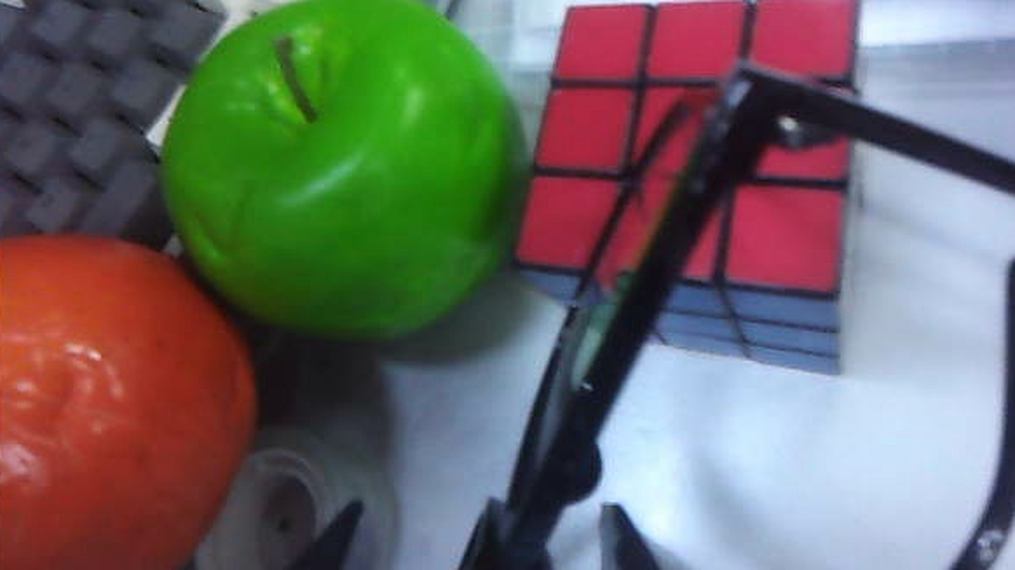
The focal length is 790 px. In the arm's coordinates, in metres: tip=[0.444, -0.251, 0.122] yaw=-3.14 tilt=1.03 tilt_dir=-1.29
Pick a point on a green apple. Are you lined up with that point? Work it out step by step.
Green apple: pixel (344, 166)
Where the gripper would land if lowered straight down: (685, 550)
Offset right in the image ≈ -0.045 m
Offset up in the image ≈ 0.065 m
Image right, in the arm's axes = (cos(yaw), sin(yaw)) = (cos(-3.14), sin(-3.14)) = (-1.000, -0.002)
Image up, in the arm's axes = (-sin(yaw), cos(yaw)) = (0.002, -1.000)
Move = offset right × image right + offset up × image up = -0.045 × (-1.000, -0.002) + 0.065 × (0.002, -1.000) = (0.045, -0.065) m
New position = tip + move = (0.444, -0.251) + (0.045, -0.065) = (0.489, -0.316) m
Distance to move = √(0.045² + (-0.065)²) = 0.079 m
Lined up (within 0.02 m)? 0.079 ≥ 0.02, so no
